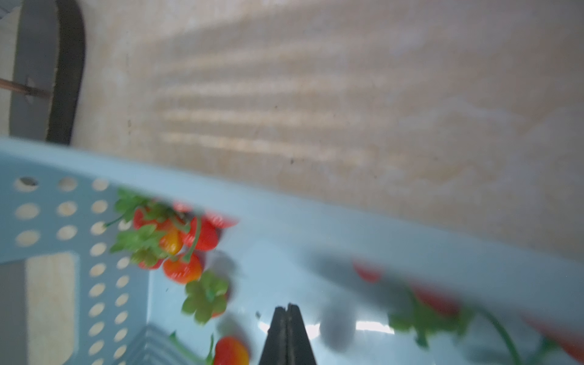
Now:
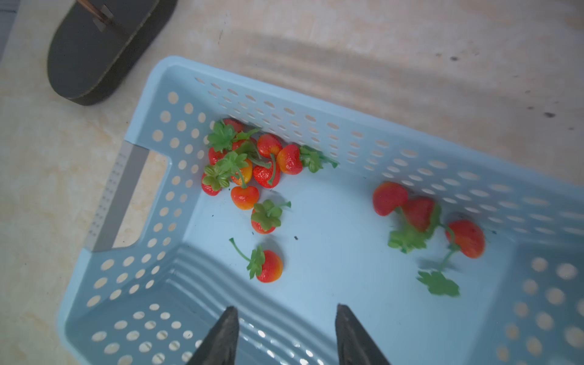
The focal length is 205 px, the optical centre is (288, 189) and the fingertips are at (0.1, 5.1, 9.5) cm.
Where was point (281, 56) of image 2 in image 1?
[189, 58]
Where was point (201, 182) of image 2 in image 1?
[134, 259]
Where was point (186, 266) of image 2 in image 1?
[158, 351]
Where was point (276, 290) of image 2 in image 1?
out of view
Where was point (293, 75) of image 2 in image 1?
[208, 80]
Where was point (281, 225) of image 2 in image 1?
[234, 300]
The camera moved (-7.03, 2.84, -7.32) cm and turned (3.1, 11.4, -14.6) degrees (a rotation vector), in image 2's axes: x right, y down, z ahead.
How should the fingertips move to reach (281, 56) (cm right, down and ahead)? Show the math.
Same point in image 1: (189, 58)
Lens distortion: small
Without the rotation = (189, 58) rotated by (-3.1, -11.4, 14.6) degrees = (178, 33)
Parallax in x = 178 - 281 = -103 px
Pixels from centre = 178 - 288 = -110 px
Depth = (focal length × move right - pixels from centre × move ahead) / parallax = (205 × (-7.03) - (-110) × (-7.32)) / (-103) = (-1441.15 - 805.2) / (-103) = -2246.35 / (-103) = 21.8 cm
Right of the camera ≈ -0.8 cm
Down from the camera ≈ -13.3 cm
Offset = (right, down, depth) - fingertips = (-0.8, -13.3, 21.8) - (0.1, 5.1, 9.5) = (-0.9, -18.4, 12.3) cm
Would closing now pinch that exact spot? no
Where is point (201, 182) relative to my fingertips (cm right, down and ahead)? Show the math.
Same point in image 1: (134, 259)
Lens distortion: small
Without the rotation = (134, 259) rotated by (-3.1, -11.4, 14.6) degrees = (36, 231)
Parallax in x = 36 - 201 = -165 px
Pixels from centre = 36 - 288 = -252 px
Depth = (focal length × move right - pixels from centre × move ahead) / parallax = (205 × (-7.03) - (-252) × (-7.32)) / (-165) = (-1441.15 - 1844.64) / (-165) = -3285.79 / (-165) = 19.9 cm
Right of the camera = (x - centre x) × depth / focal length = (201 - 288) × 19.9 / 205 = -8.4 cm
Down from the camera = (y - centre y) × depth / focal length = (182 - 189) × 19.9 / 205 = -0.7 cm
Offset = (right, down, depth) - fingertips = (-8.4, -0.7, 19.9) - (0.1, 5.1, 9.5) = (-8.5, -5.8, 10.4) cm
Would closing now pinch that exact spot? no
